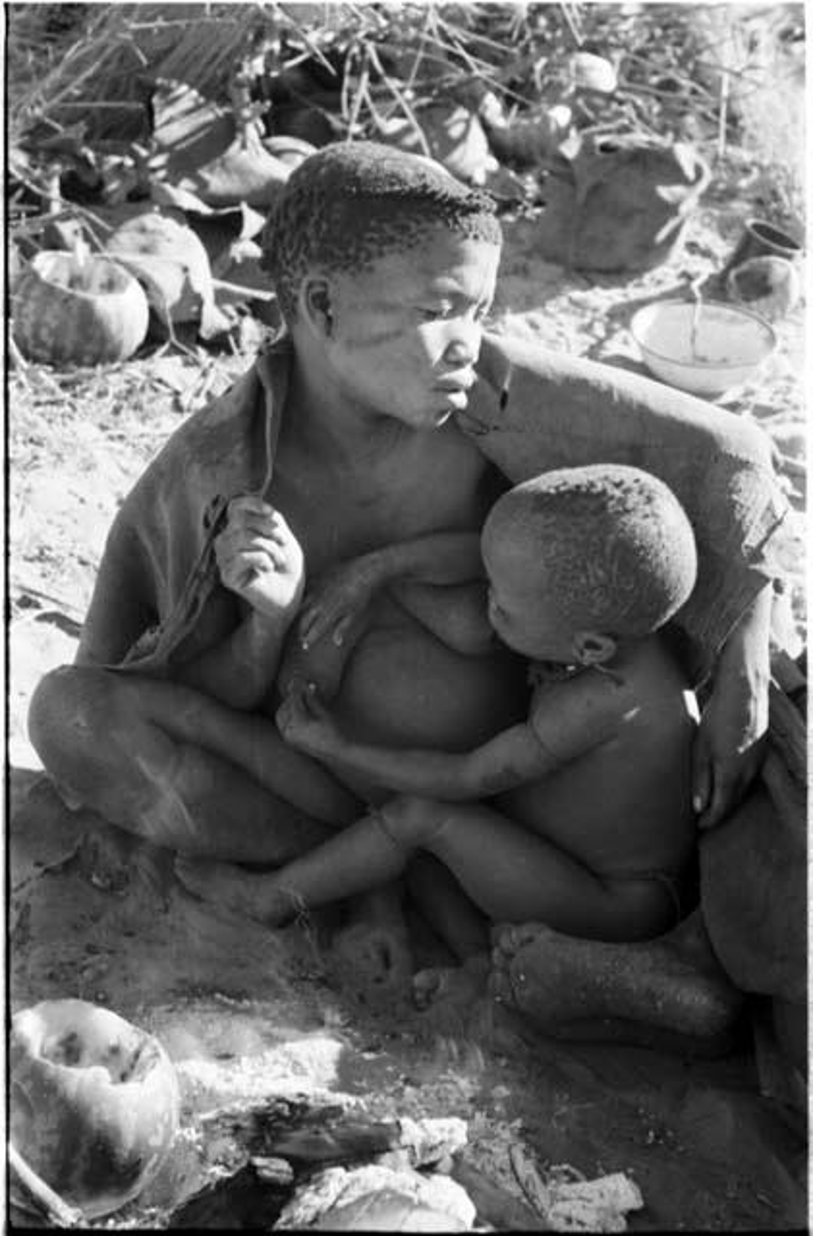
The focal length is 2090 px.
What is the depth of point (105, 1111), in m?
2.984
